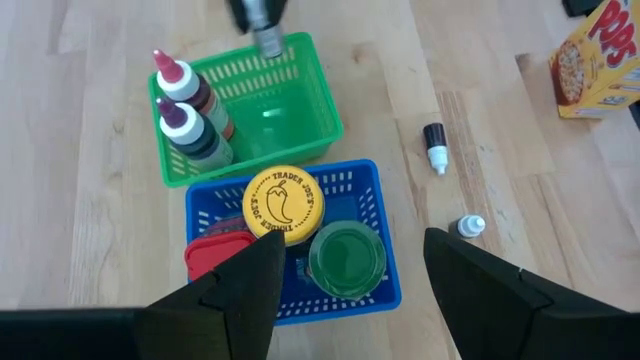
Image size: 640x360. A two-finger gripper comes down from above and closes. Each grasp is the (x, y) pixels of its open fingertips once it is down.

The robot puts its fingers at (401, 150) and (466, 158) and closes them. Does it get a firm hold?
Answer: Yes

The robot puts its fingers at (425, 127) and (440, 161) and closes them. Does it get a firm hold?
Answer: No

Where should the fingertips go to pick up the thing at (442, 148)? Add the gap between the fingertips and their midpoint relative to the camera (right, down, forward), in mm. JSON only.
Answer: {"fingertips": [[414, 154], [455, 148]], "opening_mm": 40, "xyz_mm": [108, -31, 311]}

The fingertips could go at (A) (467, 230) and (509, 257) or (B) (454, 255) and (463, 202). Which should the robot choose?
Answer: B

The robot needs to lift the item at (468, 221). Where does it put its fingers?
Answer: [[451, 207], [471, 249]]

